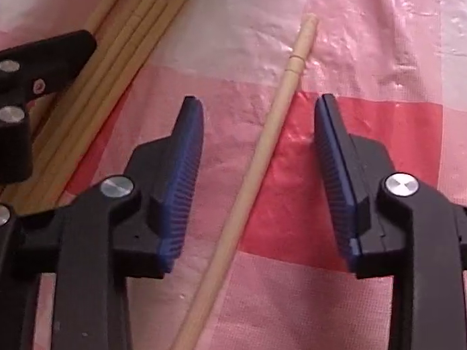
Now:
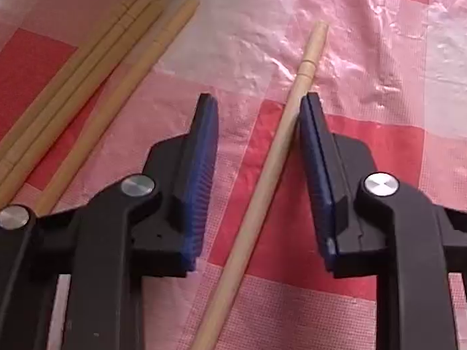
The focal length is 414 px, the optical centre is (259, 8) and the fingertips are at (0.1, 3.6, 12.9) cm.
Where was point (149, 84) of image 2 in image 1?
[172, 84]
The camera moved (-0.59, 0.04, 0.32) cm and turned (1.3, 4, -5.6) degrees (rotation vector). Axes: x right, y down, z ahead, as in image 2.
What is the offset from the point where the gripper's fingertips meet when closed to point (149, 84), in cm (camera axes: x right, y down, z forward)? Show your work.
In image 1: (172, 84)
Lens distortion: small
With the camera's turn undone = (172, 84) rotated by (-1.3, -4, 5.6) degrees = (133, 85)
Shift in x = 133 - 149 = -16 px
Pixels from centre = 133 - 259 = -126 px
Depth = (focal length × move right - pixels from centre × move ahead) / shift = (414 × (-0.59) - (-126) × 0.32) / (-16) = (-244.26 - (-40.32)) / (-16) = -203.94 / (-16) = 12.7 cm
Right of the camera ≈ -3.6 cm
Down from the camera ≈ 2.4 cm
From the fingertips = (right, down, depth) - fingertips = (-3.6, 2.4, 12.7) - (0.1, 3.6, 12.9) = (-3.7, -1.2, -0.2) cm
Would the fingertips close on that exact spot? maybe
